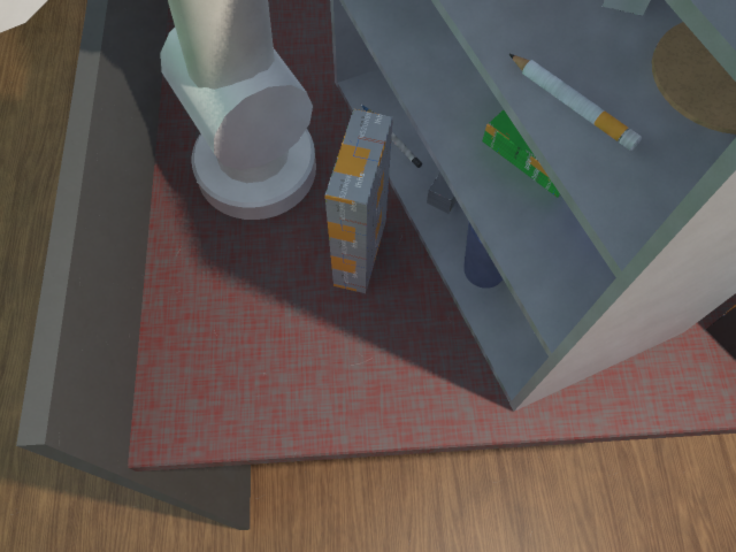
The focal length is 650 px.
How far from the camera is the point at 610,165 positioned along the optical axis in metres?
0.404

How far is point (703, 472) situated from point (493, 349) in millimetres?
965

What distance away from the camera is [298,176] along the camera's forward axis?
0.730 metres

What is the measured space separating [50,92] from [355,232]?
1.537 metres

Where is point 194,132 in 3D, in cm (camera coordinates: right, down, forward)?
(-21.2, -17.5, 79.7)

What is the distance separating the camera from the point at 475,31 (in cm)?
45.0

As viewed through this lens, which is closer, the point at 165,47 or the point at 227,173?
the point at 165,47

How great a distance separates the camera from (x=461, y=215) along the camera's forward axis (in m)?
0.738

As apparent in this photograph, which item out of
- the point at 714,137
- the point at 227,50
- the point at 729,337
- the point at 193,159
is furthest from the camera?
the point at 193,159

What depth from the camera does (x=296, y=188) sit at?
727 millimetres

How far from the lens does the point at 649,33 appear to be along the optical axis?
17.73 inches

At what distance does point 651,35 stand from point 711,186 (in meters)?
0.217

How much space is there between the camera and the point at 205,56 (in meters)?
0.555

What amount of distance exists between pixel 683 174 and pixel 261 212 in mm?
453

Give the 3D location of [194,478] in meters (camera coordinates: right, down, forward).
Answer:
(-0.237, 0.277, 0.889)

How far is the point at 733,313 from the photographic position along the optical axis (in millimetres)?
645

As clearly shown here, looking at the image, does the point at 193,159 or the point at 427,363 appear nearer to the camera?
the point at 427,363
